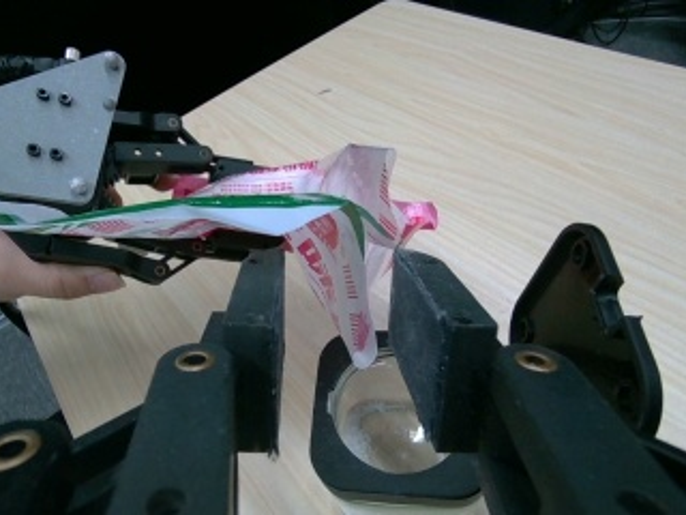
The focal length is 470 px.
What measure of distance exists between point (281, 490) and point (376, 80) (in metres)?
0.432

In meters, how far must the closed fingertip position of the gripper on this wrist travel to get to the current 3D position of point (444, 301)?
0.036

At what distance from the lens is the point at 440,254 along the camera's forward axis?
360mm

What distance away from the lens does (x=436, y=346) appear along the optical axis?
0.079 metres

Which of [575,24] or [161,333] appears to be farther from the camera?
[575,24]

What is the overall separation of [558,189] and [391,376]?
0.246 m

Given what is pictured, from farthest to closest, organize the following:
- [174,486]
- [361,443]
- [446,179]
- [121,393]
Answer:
1. [446,179]
2. [121,393]
3. [361,443]
4. [174,486]

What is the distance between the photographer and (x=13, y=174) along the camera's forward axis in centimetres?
14.6

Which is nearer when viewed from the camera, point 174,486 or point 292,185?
point 174,486

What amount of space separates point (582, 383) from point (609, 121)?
43.7cm

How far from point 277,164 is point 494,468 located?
41.3cm

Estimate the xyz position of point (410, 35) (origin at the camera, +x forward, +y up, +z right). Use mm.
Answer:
(585, 275, 82)

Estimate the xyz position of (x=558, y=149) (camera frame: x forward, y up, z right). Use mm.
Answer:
(417, 93, 184)

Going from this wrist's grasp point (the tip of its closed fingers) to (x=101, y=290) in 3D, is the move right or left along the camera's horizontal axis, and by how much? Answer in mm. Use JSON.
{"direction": "left", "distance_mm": 120}

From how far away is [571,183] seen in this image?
0.389 m

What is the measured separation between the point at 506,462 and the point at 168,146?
21.3 cm

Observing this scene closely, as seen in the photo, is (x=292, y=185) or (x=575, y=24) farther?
(x=575, y=24)

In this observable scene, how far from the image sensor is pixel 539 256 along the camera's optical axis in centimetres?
34.8

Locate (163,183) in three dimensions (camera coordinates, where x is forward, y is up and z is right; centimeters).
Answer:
(24.6, 4.1, -9.8)

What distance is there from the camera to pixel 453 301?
3.24 inches

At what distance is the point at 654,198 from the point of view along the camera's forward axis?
369mm

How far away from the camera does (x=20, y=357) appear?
1.154 metres

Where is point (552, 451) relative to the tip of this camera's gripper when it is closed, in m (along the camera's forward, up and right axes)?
(-0.058, -0.015, 0.025)

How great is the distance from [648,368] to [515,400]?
0.078 m

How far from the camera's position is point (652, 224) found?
1.160 feet

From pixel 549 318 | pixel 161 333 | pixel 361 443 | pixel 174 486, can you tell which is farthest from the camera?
pixel 161 333

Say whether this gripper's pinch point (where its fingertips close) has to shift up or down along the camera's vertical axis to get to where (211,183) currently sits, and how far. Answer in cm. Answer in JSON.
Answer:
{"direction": "up", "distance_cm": 4.6}
